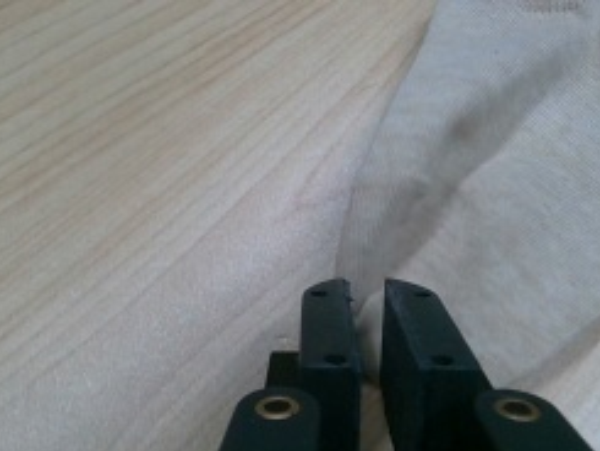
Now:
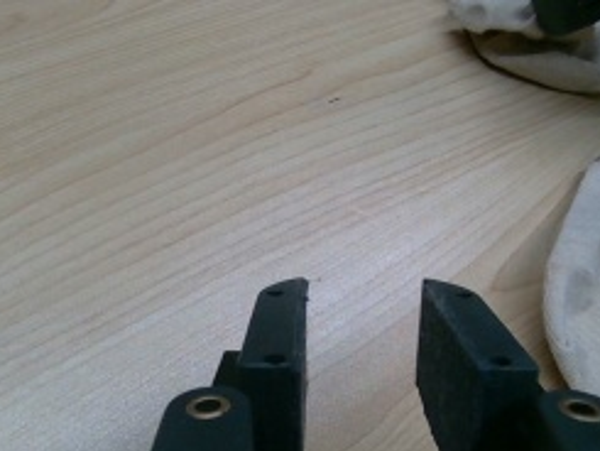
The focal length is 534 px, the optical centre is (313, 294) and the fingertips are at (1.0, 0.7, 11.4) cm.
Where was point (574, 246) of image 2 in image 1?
[398, 145]
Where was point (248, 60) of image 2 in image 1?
out of view
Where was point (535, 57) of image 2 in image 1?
out of view
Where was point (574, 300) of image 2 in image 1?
[397, 221]
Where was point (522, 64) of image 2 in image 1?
out of view
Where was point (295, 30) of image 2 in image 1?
out of view
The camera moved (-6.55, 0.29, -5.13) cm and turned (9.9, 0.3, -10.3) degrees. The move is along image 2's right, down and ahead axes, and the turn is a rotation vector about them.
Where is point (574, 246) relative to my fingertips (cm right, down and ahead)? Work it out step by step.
Match in image 1: (398, 145)
Lens distortion: small
Corrected for the turn = (398, 145) rotated by (-9.9, -0.3, 10.3) degrees = (409, 257)
Disparity in x = 409 - 574 = -165 px
Pixels from centre = 409 - 313 = 96 px
Depth = (focal length · move right - pixels from centre · move ahead) / disparity = (534 · (-6.55) - 96 · (-5.13)) / (-165) = (-3497.7 - (-492.48)) / (-165) = -3005.22 / (-165) = 18.2 cm
Right of the camera = (x - centre x) · depth / focal length = (574 - 313) · 18.2 / 534 = 8.9 cm
Down from the camera = (y - centre y) · depth / focal length = (246 - 294) · 18.2 / 534 = -1.6 cm
Offset = (right, down, depth) - fingertips = (8.9, -1.6, 18.2) - (1.0, 0.7, 11.4) = (7.9, -2.3, 6.8) cm
Would the fingertips close on that exact spot? no
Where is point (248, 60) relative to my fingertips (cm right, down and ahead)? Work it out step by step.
Match in image 1: out of view, so can't triangulate
Estimated depth ≈ 23.8 cm
Right of the camera = (x - centre x) · depth / focal length = (248 - 313) · 23.8 / 534 = -2.9 cm
Down from the camera = (y - centre y) · depth / focal length = (60 - 294) · 23.8 / 534 = -10.4 cm
Offset = (right, down, depth) - fingertips = (-2.9, -10.4, 23.8) - (1.0, 0.7, 11.4) = (-3.9, -11.1, 12.4) cm
Would the fingertips close on that exact spot? no
